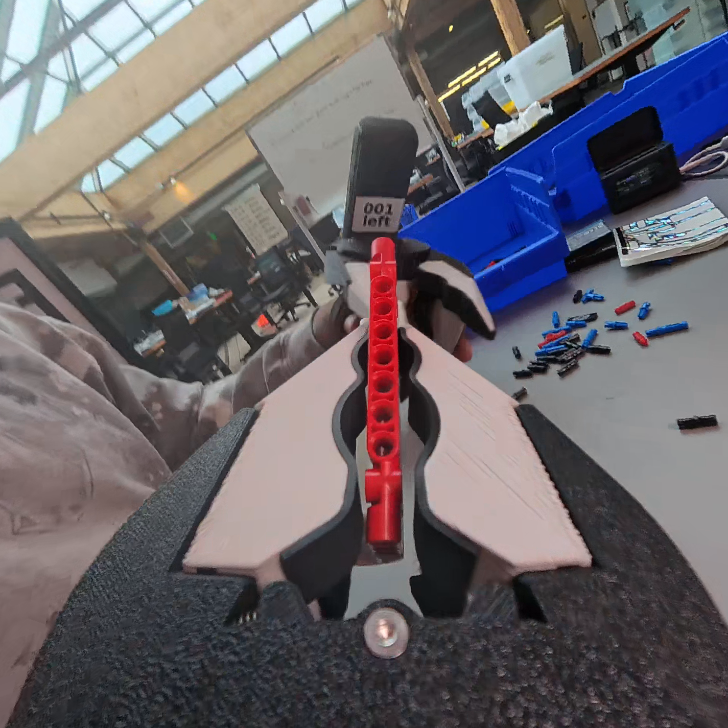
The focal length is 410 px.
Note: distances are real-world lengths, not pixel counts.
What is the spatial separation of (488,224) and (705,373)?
0.492m

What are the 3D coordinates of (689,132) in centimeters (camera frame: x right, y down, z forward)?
(43.3, -30.8, 52.0)

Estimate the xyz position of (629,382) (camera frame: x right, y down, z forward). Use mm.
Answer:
(166, 11, 245)

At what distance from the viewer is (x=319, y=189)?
2.433 meters

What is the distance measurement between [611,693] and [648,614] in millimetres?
16

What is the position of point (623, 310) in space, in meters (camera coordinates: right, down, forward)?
(0.204, -0.042, 0.309)

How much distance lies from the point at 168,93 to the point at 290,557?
20.018 feet

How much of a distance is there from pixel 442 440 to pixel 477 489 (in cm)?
1.4

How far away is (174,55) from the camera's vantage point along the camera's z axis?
15.488 ft

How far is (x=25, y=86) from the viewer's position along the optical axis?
4911 mm

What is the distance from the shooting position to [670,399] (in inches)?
8.53

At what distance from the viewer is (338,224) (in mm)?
3055

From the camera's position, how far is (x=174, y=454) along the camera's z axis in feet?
1.445

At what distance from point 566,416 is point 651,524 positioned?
0.676 feet

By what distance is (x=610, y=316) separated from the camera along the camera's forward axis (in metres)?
0.317

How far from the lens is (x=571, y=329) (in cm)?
33.3

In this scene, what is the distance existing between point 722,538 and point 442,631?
6.53 inches

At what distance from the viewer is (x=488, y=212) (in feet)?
2.112
